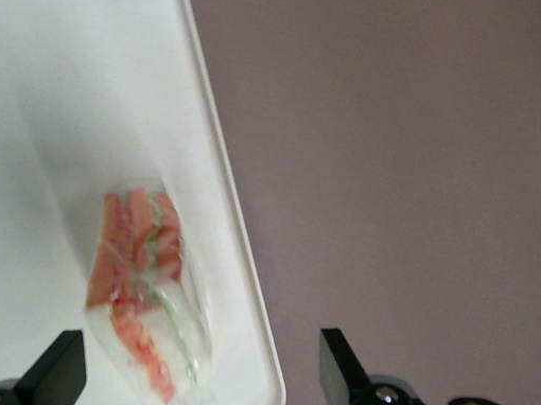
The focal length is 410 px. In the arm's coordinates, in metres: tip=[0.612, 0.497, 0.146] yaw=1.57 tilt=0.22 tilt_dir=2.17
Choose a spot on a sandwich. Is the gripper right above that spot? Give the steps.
Sandwich: pixel (147, 294)
Going straight down, the gripper lands at: (183, 264)
Gap right in the image ~ -0.023 m
Gap up in the image ~ -0.001 m
Image right, in the arm's axes = (cos(yaw), sin(yaw)) = (cos(1.57), sin(1.57)) = (0.001, 1.000)
Image up, in the arm's axes = (-sin(yaw), cos(yaw)) = (-1.000, 0.001)
Move = gap right * image right + gap up * image up = -0.023 * (0.001, 1.000) + (-0.001) * (-1.000, 0.001) = (0.001, -0.023) m
Target = tip + move = (0.612, 0.497) + (0.001, -0.023) = (0.613, 0.474) m
Distance to move = sqrt(0.001**2 + (-0.023)**2) = 0.023 m
Lined up (within 0.02 m)? 0.023 >= 0.02, so no
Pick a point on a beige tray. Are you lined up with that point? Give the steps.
Beige tray: pixel (16, 98)
Going straight down, the gripper lands at: (183, 264)
Gap right in the image ~ -0.113 m
Gap up in the image ~ 0.121 m
Image right, in the arm's axes = (cos(yaw), sin(yaw)) = (cos(1.57), sin(1.57)) = (0.001, 1.000)
Image up, in the arm's axes = (-sin(yaw), cos(yaw)) = (-1.000, 0.001)
Move = gap right * image right + gap up * image up = -0.113 * (0.001, 1.000) + 0.121 * (-1.000, 0.001) = (-0.121, -0.113) m
Target = tip + move = (0.612, 0.497) + (-0.121, -0.113) = (0.491, 0.384) m
Distance to move = sqrt((-0.121)**2 + (-0.113)**2) = 0.166 m
Lined up (within 0.02 m)? 0.166 >= 0.02, so no
